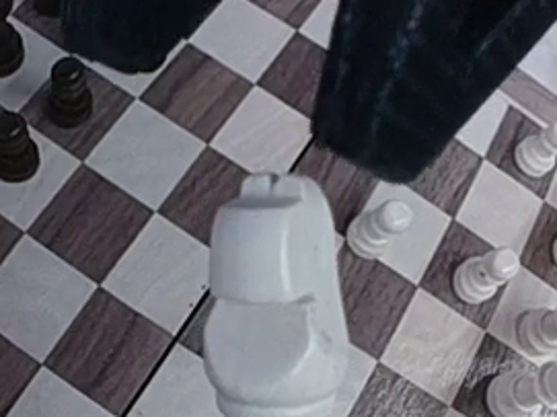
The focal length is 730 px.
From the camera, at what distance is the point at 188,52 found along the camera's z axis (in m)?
0.259

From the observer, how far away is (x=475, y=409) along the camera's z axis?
235 mm

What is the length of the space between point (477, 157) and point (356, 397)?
0.344 ft

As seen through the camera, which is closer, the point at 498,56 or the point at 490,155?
the point at 498,56

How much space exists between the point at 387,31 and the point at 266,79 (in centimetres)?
20.0

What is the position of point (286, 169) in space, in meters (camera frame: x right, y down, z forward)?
(0.003, -0.013, 0.250)

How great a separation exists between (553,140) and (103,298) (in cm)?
16.8

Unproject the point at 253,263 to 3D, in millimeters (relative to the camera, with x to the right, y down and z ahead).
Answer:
(-3, 6, 75)

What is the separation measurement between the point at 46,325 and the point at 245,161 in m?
0.086

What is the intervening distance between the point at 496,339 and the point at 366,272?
0.053 meters

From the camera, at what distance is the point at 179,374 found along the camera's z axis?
0.217m

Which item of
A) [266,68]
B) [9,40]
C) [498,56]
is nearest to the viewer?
[498,56]

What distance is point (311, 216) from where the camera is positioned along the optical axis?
0.251 feet

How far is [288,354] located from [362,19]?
3.5 cm

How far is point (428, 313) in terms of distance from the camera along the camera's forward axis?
9.58 inches

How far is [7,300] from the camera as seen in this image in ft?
0.696

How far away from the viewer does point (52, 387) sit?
206 mm

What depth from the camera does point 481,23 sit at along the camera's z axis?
0.072 m

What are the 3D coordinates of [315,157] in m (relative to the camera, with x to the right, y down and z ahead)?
(0.013, -0.018, 0.254)

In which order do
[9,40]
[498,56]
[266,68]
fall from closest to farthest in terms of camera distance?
[498,56]
[9,40]
[266,68]

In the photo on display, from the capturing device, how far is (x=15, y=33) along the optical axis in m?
0.231

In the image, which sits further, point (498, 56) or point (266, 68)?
point (266, 68)
